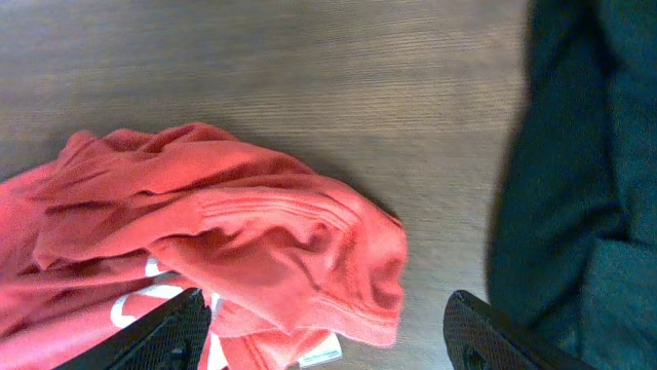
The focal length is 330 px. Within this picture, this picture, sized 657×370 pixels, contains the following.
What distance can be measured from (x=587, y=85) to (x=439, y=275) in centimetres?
14.1

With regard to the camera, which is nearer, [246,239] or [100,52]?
[246,239]

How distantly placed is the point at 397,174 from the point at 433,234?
4.6 cm

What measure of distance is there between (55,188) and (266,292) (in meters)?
0.184

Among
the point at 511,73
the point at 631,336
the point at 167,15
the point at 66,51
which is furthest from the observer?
the point at 66,51

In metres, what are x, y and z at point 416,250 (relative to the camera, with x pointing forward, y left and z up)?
(0.221, -0.060, -0.044)

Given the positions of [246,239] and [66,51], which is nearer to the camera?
[246,239]

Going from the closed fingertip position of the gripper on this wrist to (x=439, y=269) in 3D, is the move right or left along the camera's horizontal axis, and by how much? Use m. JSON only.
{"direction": "right", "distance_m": 0.075}

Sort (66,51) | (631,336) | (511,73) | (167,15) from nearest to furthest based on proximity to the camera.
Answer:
1. (631,336)
2. (511,73)
3. (167,15)
4. (66,51)

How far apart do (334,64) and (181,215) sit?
0.479 feet

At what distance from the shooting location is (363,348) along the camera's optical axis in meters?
0.227

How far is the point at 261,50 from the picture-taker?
252mm

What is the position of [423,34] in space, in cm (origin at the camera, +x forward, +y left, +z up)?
(22.5, -6.6, 10.1)

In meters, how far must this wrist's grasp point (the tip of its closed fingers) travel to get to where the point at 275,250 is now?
0.113

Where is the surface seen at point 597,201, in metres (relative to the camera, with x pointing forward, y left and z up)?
(0.186, -0.153, -0.010)

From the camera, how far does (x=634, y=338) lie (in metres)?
0.173

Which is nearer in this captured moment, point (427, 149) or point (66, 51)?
point (427, 149)

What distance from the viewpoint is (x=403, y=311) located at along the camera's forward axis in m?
0.222

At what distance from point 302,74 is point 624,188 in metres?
0.208

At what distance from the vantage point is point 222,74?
10.20 inches

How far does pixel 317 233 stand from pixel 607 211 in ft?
0.539

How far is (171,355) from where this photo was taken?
0.075m

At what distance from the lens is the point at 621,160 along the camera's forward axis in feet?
0.591

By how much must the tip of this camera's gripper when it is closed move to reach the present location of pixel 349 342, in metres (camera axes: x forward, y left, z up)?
(0.135, -0.017, -0.075)

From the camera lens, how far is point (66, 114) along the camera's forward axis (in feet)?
0.963

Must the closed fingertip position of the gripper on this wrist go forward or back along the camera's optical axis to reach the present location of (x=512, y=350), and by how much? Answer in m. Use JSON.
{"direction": "back", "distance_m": 0.032}

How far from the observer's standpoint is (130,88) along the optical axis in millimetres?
279
